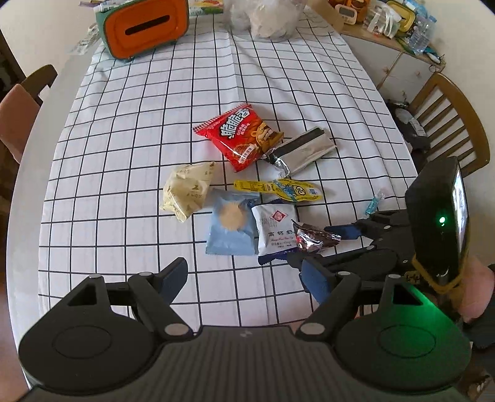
If you guide a person facing the camera toward the small blue candy at (373, 203) by clock directions, with 12 straight ahead, is it closer to 9 o'clock or 3 o'clock? Answer: 9 o'clock
If the picture loses rows of pixels from its top, does the silver pack outlast the white packet at (275, 228)? Answer: no
Suppose each object is pasted where the other one was. Is the cream wrapper at (187, 192) now to the left or right of the yellow strip? Answer: right
If a grasp were aimed at the exact centre of this view, on which side of the small blue candy at (373, 203) would the gripper close, right or left? Answer: left
